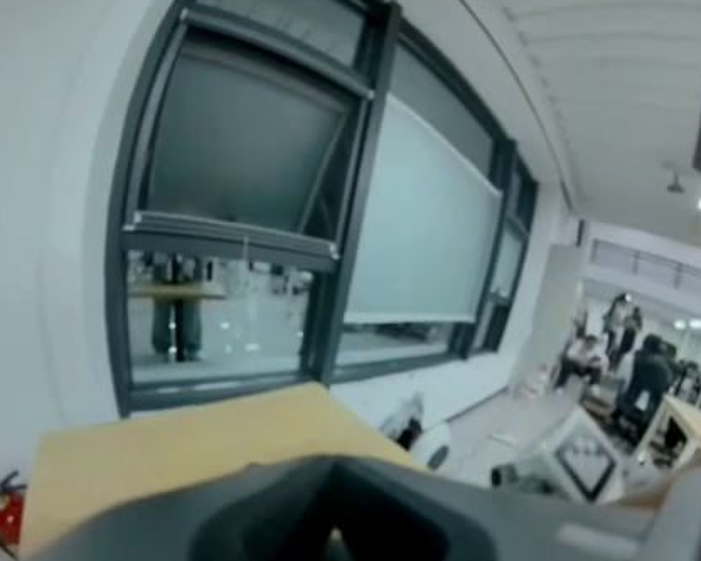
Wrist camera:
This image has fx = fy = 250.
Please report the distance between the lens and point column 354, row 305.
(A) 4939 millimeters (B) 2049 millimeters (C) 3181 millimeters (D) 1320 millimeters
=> D
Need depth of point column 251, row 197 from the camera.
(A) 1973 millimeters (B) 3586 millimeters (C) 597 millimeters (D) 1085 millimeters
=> D
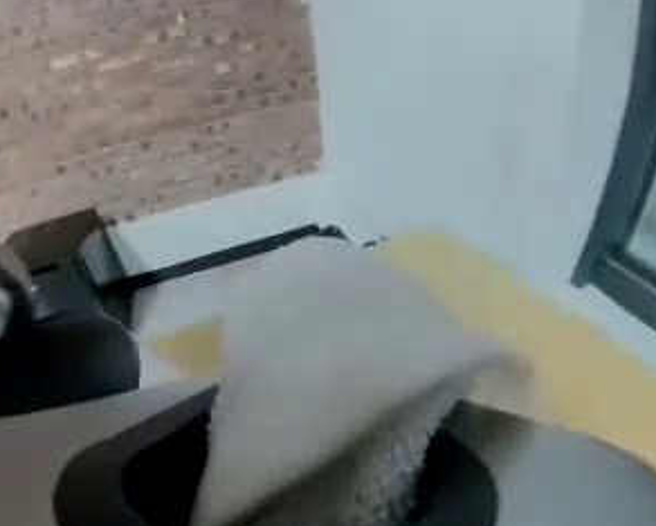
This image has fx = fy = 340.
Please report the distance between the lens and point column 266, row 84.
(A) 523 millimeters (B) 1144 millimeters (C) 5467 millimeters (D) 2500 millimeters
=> B
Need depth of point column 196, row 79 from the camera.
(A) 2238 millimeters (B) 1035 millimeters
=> B
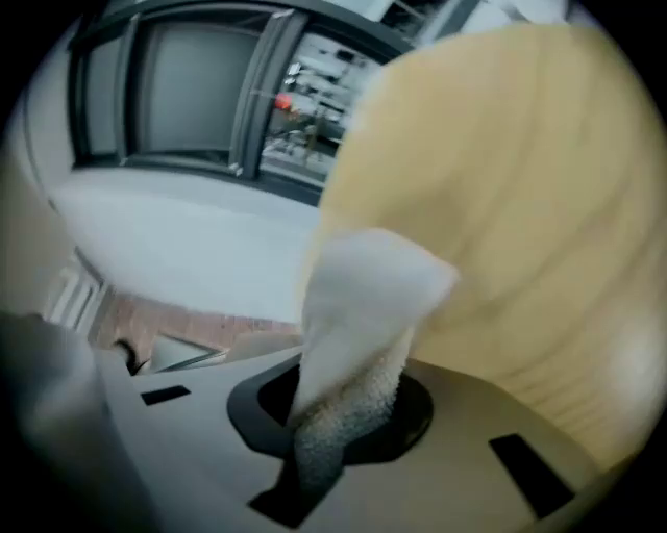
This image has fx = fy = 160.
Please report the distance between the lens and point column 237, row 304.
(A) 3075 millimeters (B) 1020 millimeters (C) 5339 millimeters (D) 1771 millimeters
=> B
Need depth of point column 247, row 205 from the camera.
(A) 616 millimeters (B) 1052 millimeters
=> A
